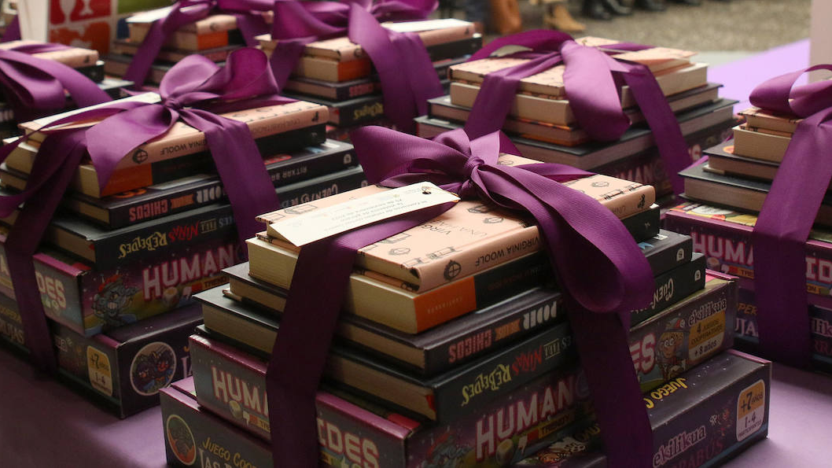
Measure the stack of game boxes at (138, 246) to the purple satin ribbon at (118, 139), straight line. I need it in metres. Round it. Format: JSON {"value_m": 0.1}
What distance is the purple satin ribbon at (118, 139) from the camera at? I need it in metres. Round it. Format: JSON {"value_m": 1.3}
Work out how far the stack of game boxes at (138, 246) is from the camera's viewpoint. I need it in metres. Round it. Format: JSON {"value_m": 1.3}
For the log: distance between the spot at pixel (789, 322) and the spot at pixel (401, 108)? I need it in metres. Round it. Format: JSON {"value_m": 0.6}
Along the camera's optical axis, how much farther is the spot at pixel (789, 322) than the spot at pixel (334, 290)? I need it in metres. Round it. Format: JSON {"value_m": 0.2}
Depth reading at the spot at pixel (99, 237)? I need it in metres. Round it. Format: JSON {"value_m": 1.3}
